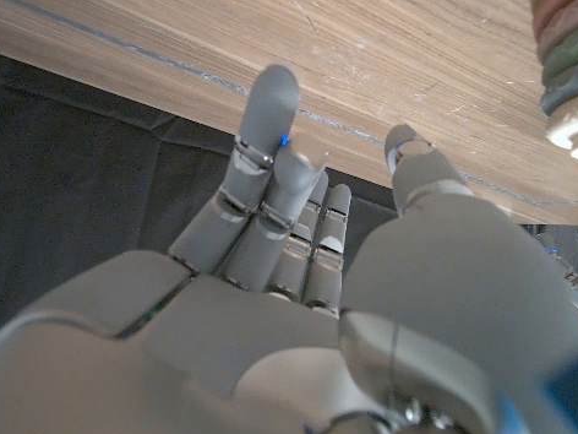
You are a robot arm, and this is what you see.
<question>Work out how far the point at column 350, row 211 is from the camera's viewpoint. Measure in cm.</question>
<answer>approximately 77.5 centimetres</answer>
<question>The point at column 71, row 85 closer than 30 centimetres to the lens? (yes/no)</question>
<answer>no</answer>
<question>What's the depth to the point at column 179, row 134? Measure in cm.</question>
<answer>approximately 66.1 centimetres</answer>
<question>Distance of the point at column 173, row 156 from the lens? Measure in cm.</question>
<answer>approximately 65.5 centimetres</answer>
